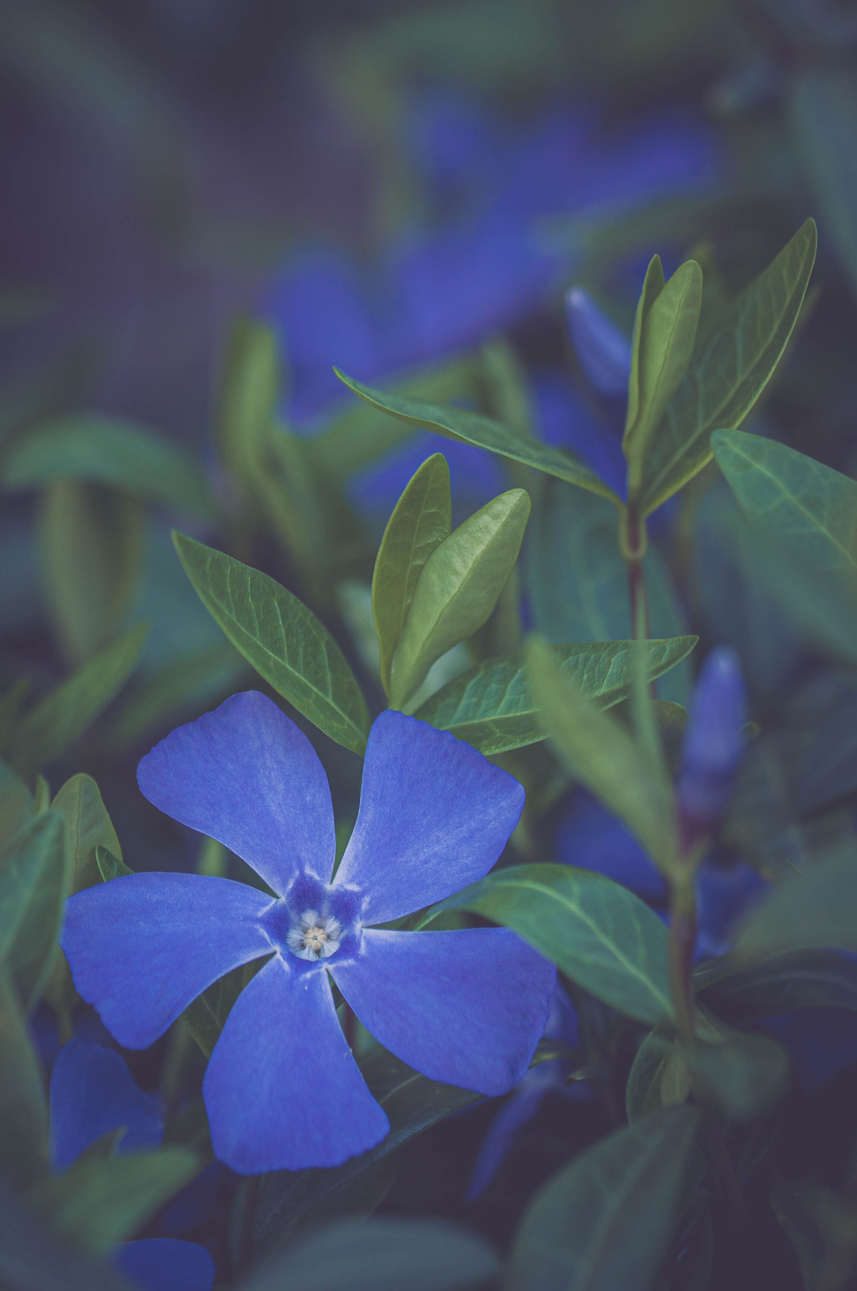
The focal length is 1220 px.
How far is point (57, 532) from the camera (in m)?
0.126
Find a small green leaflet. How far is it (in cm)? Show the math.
Location: (728, 372)
Endpoints: (640, 509), (813, 222)
Span in pixels = √((813 - 640)² + (509 - 222)²) = 335 px
True span ≈ 2.3 cm
Depth = focal length · true span / span in pixels = 1220 · 2.3 / 335 = 8.4 cm
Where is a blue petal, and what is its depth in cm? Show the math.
Location: (451, 1001)
Endpoints: (329, 967), (544, 1029)
Span in pixels = √((544 - 329)² + (1029 - 967)²) = 224 px
True span ≈ 1.3 cm
Depth = focal length · true span / span in pixels = 1220 · 1.3 / 224 = 7.1 cm
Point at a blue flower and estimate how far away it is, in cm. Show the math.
Location: (318, 931)
Endpoints: (155, 749), (492, 1093)
Span in pixels = √((492 - 155)² + (1093 - 749)²) = 482 px
True span ≈ 3.0 cm
Depth = focal length · true span / span in pixels = 1220 · 3.0 / 482 = 7.6 cm
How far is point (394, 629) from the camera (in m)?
0.083
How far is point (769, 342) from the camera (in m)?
0.081
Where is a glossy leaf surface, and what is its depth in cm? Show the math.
Location: (510, 696)
Endpoints: (417, 717), (696, 639)
Span in pixels = √((696 - 417)² + (717 - 639)²) = 290 px
True span ≈ 1.8 cm
Depth = focal length · true span / span in pixels = 1220 · 1.8 / 290 = 7.6 cm
